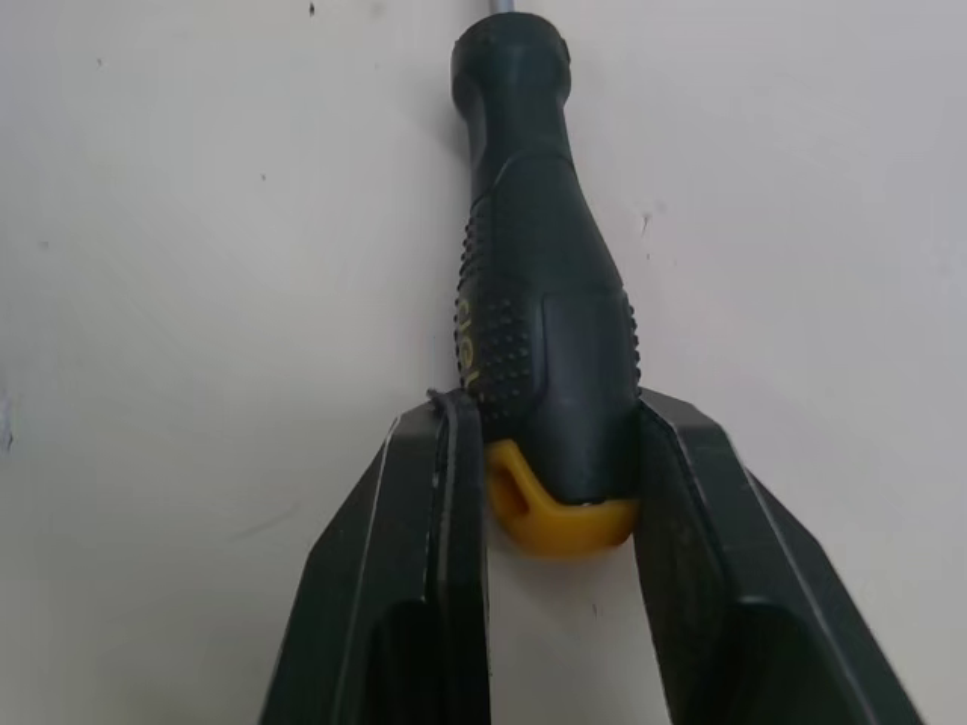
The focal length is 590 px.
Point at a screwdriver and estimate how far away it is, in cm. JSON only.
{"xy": [546, 339], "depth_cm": 8.3}
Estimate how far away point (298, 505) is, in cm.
9.2
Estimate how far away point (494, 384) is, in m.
0.086
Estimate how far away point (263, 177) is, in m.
0.108
